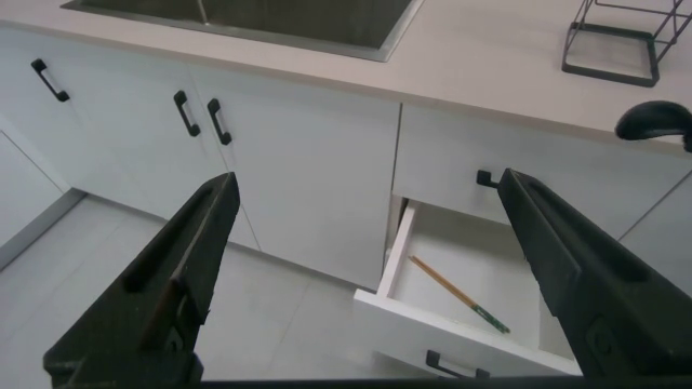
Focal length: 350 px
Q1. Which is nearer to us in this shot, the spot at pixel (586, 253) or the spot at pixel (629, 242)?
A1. The spot at pixel (586, 253)

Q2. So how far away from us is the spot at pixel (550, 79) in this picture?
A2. 512 millimeters

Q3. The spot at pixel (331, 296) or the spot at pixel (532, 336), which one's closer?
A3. The spot at pixel (532, 336)

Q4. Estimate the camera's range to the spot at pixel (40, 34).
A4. 676 millimeters

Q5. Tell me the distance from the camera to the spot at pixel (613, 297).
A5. 75 millimeters

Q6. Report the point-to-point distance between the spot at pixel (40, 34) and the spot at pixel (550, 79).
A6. 886 millimeters

